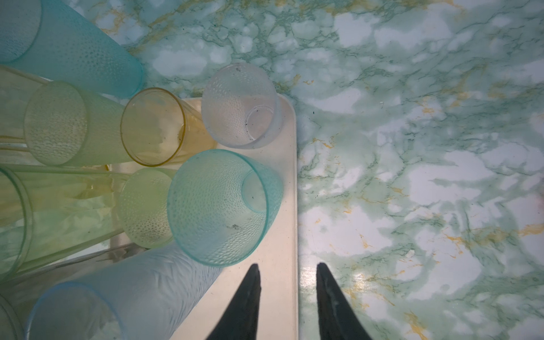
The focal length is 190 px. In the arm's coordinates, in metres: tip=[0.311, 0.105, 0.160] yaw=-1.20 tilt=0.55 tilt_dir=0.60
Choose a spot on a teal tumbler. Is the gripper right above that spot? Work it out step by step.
Teal tumbler: at (67, 45)
Where the gripper would land: (301, 214)
Error right in the picture ≈ -0.226 m
Error up in the picture ≈ 0.168 m
Picture right, in the arm's axes = (cos(yaw), sin(yaw)) = (cos(-1.20), sin(-1.20)) = (0.362, -0.932)
Picture up, in the arm's axes = (-sin(yaw), cos(yaw)) = (0.932, 0.362)
Move = error right · picture right + error up · picture up = -0.226 · (0.362, -0.932) + 0.168 · (0.932, 0.362) = (0.075, 0.271) m
Target = tip + move = (0.311, 0.105) + (0.075, 0.271) = (0.386, 0.376) m
Distance to move = √(0.075² + 0.271²) = 0.281 m
Lined up (within 0.02 m)? 0.281 ≥ 0.02, so no
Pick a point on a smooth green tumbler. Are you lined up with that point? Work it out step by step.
Smooth green tumbler: at (61, 213)
Where the gripper would land: (301, 214)
Error right in the picture ≈ -0.185 m
Error up in the picture ≈ 0.019 m
Picture right, in the arm's axes = (cos(yaw), sin(yaw)) = (cos(-1.20), sin(-1.20)) = (0.362, -0.932)
Picture up, in the arm's axes = (-sin(yaw), cos(yaw)) = (0.932, 0.362)
Move = error right · picture right + error up · picture up = -0.185 · (0.362, -0.932) + 0.019 · (0.932, 0.362) = (-0.049, 0.179) m
Target = tip + move = (0.311, 0.105) + (-0.049, 0.179) = (0.262, 0.284) m
Distance to move = √((-0.049)² + 0.179²) = 0.186 m
Lined up (within 0.02 m)? 0.186 ≥ 0.02, so no
